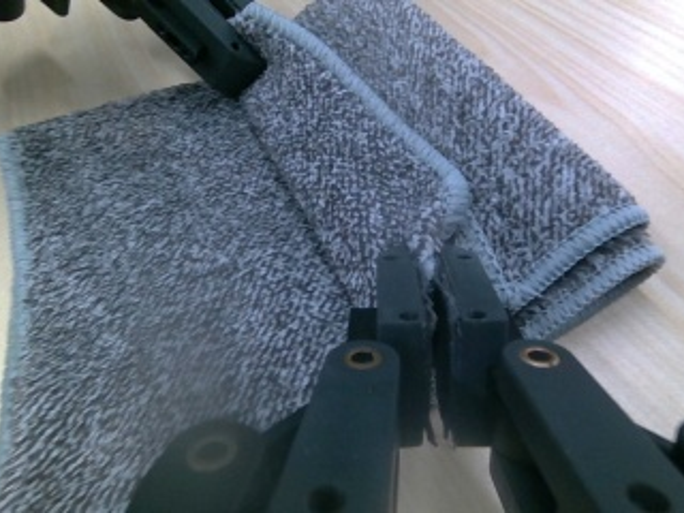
Query: distance camera the towel near <253, 266>
Report lengths in millimetres. Roughly is fine. Return JSON.
Result: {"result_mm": 114}
Query: How far back from the lens is pixel <642, 71>? Report lengths in millimetres. Roughly is fine. Return JSON.
Result: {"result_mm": 156}
Query: How long would a straight line from pixel <642, 71> to the towel near <253, 266> be? Report lengths in millimetres. Roughly is fine. Return JSON.
Result: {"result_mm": 151}
Query: Estimate depth: pixel <75, 415>. Report lengths in millimetres. Roughly is fine. Return JSON.
Result: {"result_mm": 97}
Query: Which is closer: pixel <674, 189>, pixel <236, 140>? Return JSON.
Result: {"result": "pixel <674, 189>"}
Query: In this picture, how far from the camera is pixel <537, 360>? Report lengths in millimetres. Roughly is fine. Return JSON.
Result: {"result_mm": 67}
